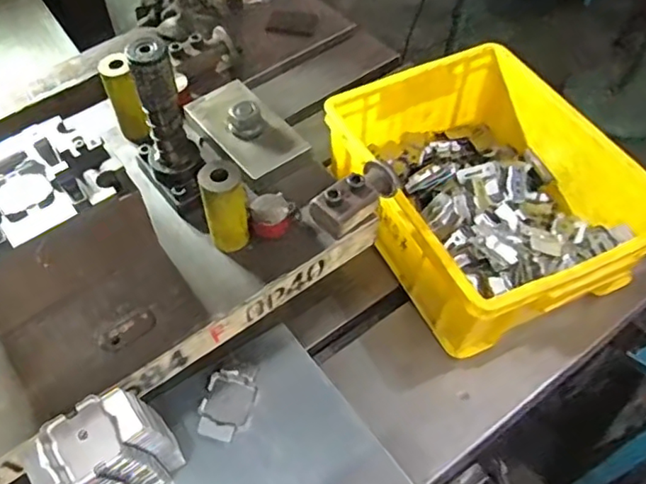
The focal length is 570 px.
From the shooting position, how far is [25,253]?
477 millimetres

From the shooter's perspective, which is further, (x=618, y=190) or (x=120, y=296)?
(x=618, y=190)

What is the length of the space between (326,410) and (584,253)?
36.4 cm

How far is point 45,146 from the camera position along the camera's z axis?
52.1 cm

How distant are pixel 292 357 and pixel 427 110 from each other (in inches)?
16.22

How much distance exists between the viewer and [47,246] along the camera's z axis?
0.49 m

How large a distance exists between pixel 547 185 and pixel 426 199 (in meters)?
0.16

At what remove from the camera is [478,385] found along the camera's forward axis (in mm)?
669

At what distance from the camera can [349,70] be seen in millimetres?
962

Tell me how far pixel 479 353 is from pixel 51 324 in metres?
0.47

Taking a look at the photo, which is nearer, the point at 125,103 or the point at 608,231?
the point at 125,103

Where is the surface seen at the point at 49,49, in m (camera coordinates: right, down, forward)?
(-0.569, -0.401, 1.137)

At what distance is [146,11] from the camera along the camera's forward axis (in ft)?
3.00

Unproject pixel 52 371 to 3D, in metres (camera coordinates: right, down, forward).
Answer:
(-0.249, 0.119, 0.494)

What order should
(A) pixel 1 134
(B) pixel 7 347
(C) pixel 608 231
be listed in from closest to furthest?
(B) pixel 7 347, (C) pixel 608 231, (A) pixel 1 134

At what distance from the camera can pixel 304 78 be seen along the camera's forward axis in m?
0.98

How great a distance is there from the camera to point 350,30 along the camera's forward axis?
1.02 metres

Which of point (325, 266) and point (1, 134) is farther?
point (1, 134)

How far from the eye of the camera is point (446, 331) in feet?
2.15

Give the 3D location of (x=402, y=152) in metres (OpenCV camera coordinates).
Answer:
(0.107, -0.123, 0.808)

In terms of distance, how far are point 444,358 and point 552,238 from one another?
0.662ft

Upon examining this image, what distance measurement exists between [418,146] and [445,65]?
0.357ft

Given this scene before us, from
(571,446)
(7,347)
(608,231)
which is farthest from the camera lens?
(571,446)
